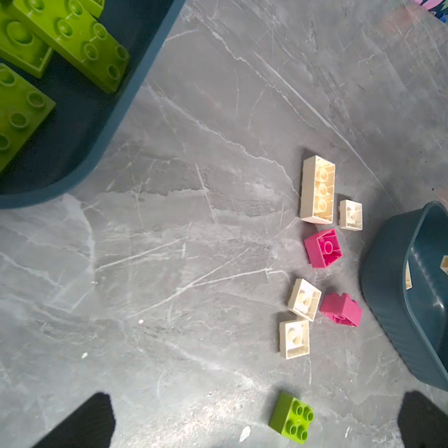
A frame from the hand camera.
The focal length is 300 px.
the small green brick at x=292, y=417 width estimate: 3.7 cm
